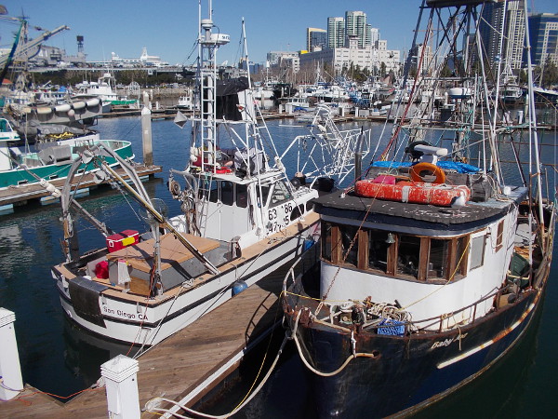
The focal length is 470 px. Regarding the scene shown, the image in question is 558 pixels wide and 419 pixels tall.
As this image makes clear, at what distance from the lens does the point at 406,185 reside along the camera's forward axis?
9.48 m

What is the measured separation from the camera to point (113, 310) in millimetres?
12055

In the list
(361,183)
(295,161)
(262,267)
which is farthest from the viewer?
(295,161)

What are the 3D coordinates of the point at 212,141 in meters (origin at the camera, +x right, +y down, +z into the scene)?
(-2.18, -2.24, 15.38)

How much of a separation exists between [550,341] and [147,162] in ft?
98.1

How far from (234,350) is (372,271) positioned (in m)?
3.80

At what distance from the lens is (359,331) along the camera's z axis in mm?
8273

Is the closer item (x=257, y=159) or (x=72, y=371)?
(x=72, y=371)

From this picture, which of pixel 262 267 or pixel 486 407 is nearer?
pixel 486 407

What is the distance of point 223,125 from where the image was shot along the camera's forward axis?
647 inches

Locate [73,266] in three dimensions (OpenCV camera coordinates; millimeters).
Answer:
(-6044, 1686, 13852)

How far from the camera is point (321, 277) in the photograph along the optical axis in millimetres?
10227

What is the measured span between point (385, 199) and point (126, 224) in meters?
18.5

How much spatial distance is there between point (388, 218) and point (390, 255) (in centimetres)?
79

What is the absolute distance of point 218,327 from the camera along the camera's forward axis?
11.8m

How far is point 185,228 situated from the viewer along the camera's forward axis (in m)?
16.4

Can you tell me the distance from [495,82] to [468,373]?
9.67 m

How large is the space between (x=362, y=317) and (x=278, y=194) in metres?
8.77

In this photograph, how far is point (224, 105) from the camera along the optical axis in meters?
15.7

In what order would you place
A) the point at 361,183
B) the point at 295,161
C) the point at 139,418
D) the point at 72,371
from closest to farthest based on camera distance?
the point at 139,418, the point at 361,183, the point at 72,371, the point at 295,161

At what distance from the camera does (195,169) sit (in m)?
15.7

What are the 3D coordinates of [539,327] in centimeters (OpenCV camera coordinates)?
(807, 364, 1453)
